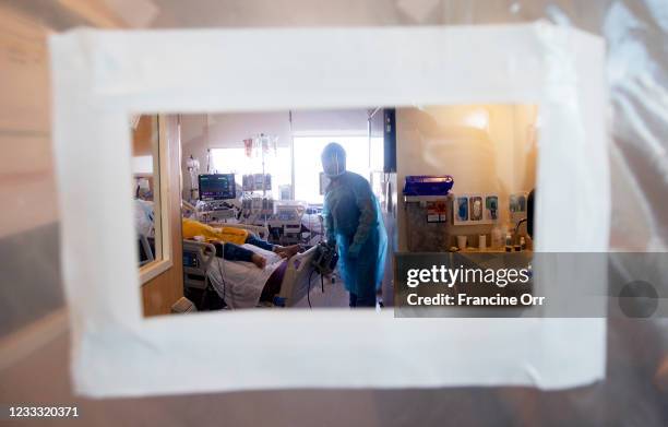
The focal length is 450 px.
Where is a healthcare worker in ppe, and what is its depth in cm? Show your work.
Position in the image: (353, 227)
Endpoints: (333, 142), (370, 306)
Span in pixels = √((370 - 333)² + (306 - 142)²) = 168 px
True span ≈ 154.2 cm
Depth = focal length × true span / span in pixels = 450 × 154.2 / 168 = 413.0 cm
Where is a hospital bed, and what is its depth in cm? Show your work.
Position in the image: (207, 262)
Endpoints: (183, 260), (311, 276)
Span in pixels = √((311 - 183)² + (276 - 260)²) = 129 px
True span ≈ 117.7 cm
Depth = focal length × true span / span in pixels = 450 × 117.7 / 129 = 410.6 cm
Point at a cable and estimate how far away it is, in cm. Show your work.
Position in the image: (222, 276)
Endpoints: (222, 244), (230, 308)
Span in pixels = √((230 - 222)² + (308 - 244)²) = 64 px
True span ≈ 61.0 cm
Depth = focal length × true span / span in pixels = 450 × 61.0 / 64 = 428.9 cm
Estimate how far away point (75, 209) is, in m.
1.372
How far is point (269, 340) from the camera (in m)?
1.402
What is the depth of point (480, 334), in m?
1.409
